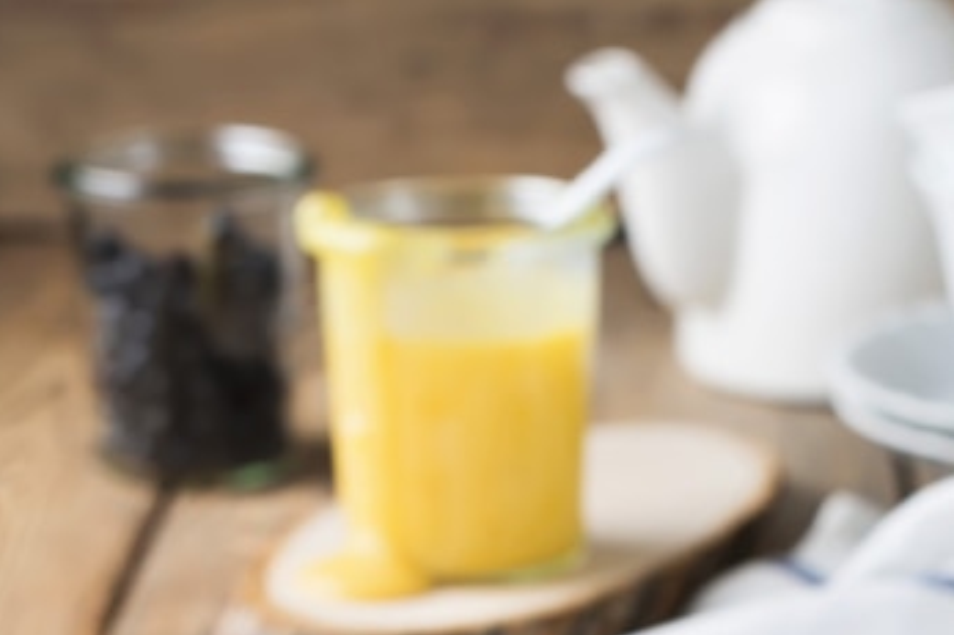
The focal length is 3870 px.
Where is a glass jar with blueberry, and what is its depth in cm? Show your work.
Position in the image: (191, 298)
Edge pixels: (180, 133), (202, 479)
Span in pixels = sqrt((202 - 180)^2 + (479 - 133)^2) = 347 px
Actual span ≈ 9.2 cm
Distance = focal length * actual span / span in pixels = 3870 * 9.2 / 347 = 102.6 cm
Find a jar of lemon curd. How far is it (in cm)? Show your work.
Position in the image: (452, 380)
Edge pixels: (452, 578), (457, 182)
Span in pixels = sqrt((457 - 452)^2 + (578 - 182)^2) = 396 px
Actual span ≈ 9.6 cm
Distance = focal length * actual span / span in pixels = 3870 * 9.6 / 396 = 93.8 cm
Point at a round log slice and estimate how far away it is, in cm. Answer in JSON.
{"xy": [498, 622], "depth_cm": 90.9}
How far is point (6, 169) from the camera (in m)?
1.31
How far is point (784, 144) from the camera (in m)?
1.06
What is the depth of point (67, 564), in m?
0.98
